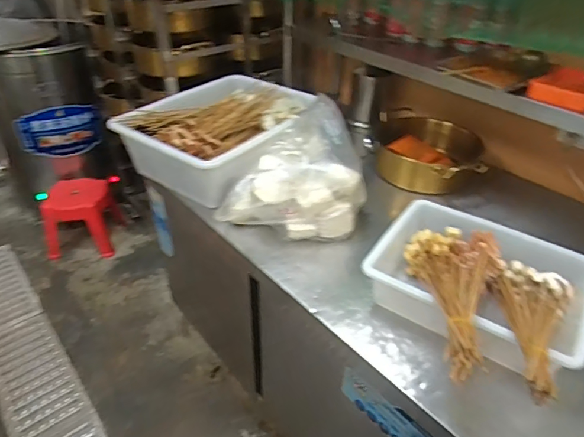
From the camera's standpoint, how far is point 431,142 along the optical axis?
128.5cm

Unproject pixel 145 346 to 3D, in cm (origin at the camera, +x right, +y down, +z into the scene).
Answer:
(-57.3, 50.4, 167.2)

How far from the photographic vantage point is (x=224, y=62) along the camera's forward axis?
6.210ft

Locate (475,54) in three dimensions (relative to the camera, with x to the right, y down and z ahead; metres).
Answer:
(0.515, -0.461, 1.198)

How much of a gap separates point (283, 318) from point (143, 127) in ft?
2.055

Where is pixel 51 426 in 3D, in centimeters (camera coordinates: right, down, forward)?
(-79.6, 69.1, 141.3)

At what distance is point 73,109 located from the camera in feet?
7.068

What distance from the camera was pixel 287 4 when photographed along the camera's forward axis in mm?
1457

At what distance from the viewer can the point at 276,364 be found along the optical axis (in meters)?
1.106

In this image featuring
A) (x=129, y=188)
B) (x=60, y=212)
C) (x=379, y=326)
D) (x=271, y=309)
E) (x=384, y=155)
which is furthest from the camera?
(x=129, y=188)

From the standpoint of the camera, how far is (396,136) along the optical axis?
132.2cm

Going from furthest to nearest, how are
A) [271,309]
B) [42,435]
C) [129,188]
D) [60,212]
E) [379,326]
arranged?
[129,188], [60,212], [42,435], [271,309], [379,326]

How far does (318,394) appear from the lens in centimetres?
101.4

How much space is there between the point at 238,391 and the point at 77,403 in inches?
21.90

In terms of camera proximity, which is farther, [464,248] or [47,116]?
[47,116]

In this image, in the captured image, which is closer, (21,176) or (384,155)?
(384,155)

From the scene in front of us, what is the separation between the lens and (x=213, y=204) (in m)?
1.044

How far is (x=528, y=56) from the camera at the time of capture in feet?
3.461

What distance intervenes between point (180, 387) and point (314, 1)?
1491 millimetres

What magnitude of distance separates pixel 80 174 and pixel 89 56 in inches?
26.33

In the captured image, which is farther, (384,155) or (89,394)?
(89,394)

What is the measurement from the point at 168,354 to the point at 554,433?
1339 millimetres

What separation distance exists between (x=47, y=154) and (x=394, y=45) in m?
1.796
